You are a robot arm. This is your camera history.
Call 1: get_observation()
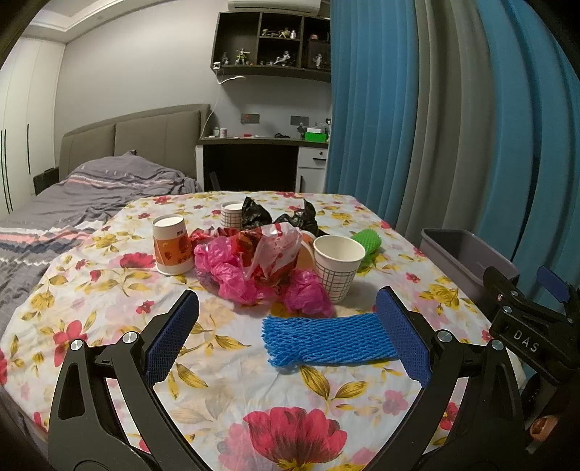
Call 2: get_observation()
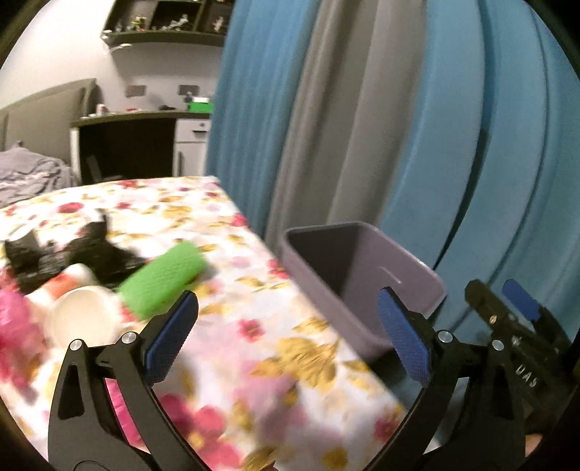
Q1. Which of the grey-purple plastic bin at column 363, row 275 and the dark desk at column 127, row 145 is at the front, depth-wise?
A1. the grey-purple plastic bin

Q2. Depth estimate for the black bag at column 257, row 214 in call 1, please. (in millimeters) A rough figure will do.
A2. 349 millimetres

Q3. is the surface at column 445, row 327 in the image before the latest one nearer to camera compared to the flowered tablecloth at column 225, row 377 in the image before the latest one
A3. no

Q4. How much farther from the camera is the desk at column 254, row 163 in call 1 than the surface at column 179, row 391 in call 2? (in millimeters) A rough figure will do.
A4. 1497 millimetres

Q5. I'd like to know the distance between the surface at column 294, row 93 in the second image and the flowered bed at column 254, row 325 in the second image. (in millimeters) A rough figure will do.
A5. 521 millimetres

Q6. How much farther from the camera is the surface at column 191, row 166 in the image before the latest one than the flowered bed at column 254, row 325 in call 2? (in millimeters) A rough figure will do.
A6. 1334 millimetres

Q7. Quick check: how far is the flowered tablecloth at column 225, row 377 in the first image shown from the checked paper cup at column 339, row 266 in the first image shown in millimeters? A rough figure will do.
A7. 178 millimetres

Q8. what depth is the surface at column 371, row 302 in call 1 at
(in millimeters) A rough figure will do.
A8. 291 millimetres

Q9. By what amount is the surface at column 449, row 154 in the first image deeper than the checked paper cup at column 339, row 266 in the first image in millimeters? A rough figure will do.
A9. 244 millimetres

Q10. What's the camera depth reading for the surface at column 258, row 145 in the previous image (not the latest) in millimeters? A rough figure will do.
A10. 1545 millimetres

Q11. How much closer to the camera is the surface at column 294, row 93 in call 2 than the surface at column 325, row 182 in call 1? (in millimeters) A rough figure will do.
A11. 1046 millimetres

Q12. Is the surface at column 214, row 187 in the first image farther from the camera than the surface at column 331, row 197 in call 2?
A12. yes

